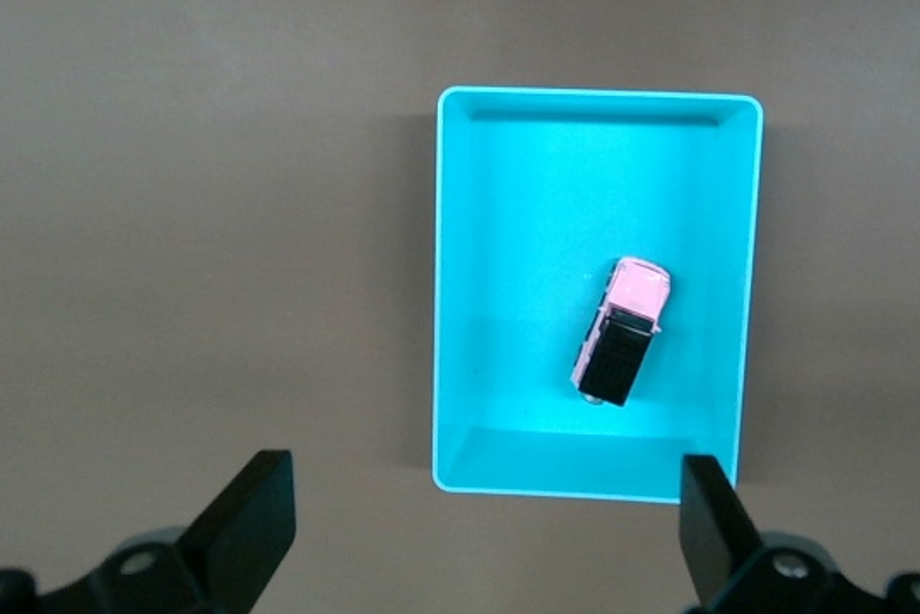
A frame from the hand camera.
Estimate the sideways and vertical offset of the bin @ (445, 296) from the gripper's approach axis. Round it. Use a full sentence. The gripper should go 6 cm to the left and 4 cm down.
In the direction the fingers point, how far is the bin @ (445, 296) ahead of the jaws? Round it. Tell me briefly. Looks like 37 cm.
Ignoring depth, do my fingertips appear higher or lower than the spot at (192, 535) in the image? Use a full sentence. The fingertips are higher in the image.
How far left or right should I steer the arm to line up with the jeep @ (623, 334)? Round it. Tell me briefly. Best guess: 9 cm to the right.
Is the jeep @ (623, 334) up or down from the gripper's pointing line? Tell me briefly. Move the gripper down.
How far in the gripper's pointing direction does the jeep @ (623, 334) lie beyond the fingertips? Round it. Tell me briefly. 39 cm along the approach axis.
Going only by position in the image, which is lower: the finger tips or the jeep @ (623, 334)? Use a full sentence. In the image, the finger tips appear lower than the jeep @ (623, 334).
